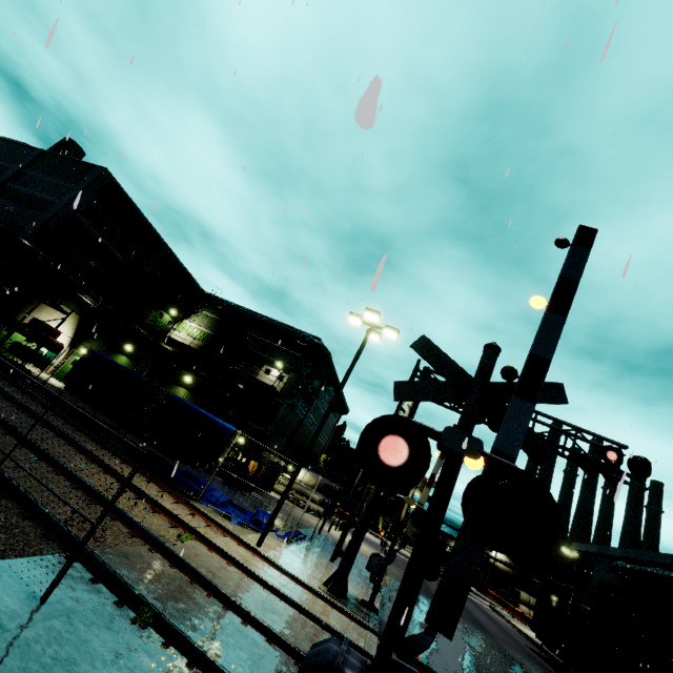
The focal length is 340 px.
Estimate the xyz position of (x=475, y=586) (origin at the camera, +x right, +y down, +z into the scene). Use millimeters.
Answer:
(28803, 51628, 69562)

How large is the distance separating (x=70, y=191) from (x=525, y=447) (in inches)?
1293

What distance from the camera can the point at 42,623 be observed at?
3939mm

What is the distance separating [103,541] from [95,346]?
27.2 meters

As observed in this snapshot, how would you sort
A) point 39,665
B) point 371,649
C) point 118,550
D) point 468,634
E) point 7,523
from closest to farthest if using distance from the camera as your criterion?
point 39,665 < point 7,523 < point 118,550 < point 371,649 < point 468,634

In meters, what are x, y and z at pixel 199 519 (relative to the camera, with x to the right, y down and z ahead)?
(-4.64, 6.20, 11.38)

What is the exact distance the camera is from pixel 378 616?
11492mm

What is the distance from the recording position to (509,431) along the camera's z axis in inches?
144

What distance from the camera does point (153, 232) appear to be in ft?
104

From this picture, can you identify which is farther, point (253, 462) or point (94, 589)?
point (253, 462)

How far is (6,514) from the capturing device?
221 inches

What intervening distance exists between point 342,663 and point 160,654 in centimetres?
327

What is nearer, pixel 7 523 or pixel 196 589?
pixel 7 523

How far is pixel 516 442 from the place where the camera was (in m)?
3.60

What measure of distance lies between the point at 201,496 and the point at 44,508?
8207 mm

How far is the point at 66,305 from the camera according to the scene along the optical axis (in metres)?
27.1

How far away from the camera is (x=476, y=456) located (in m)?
3.45

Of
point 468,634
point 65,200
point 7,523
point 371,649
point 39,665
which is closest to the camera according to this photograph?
point 39,665

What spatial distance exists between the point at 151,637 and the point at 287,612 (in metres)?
4.21

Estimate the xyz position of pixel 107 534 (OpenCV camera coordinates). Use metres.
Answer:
(-4.68, 4.06, 6.89)

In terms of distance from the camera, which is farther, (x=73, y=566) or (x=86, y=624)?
(x=73, y=566)

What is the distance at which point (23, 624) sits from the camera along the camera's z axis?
12.4ft

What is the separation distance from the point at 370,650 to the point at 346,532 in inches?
137
